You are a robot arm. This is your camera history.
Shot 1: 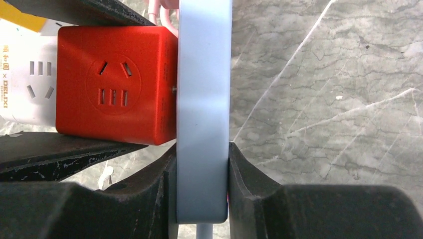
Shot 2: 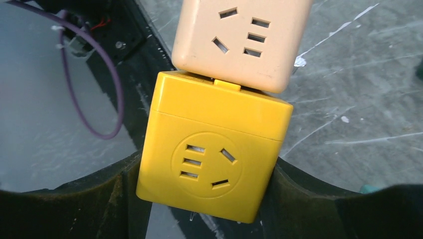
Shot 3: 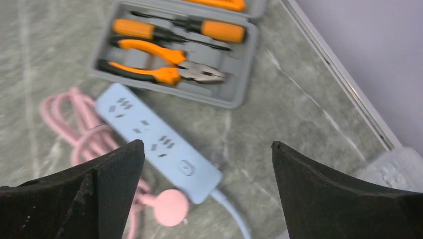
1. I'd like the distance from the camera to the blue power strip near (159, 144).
0.246 metres.
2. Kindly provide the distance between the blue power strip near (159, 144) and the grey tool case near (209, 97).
0.081 metres.
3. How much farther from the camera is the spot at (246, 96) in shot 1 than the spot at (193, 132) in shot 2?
0.101 metres.
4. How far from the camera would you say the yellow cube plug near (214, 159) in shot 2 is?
0.095 metres.
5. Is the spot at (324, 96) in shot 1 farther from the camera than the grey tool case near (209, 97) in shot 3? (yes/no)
No.
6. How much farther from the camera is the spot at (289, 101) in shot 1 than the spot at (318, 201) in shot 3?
0.098 metres.
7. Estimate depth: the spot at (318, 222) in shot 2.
0.055 metres.
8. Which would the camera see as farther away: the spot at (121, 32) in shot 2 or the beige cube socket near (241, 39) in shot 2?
The spot at (121, 32) in shot 2.
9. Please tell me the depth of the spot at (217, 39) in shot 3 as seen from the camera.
0.292 metres.
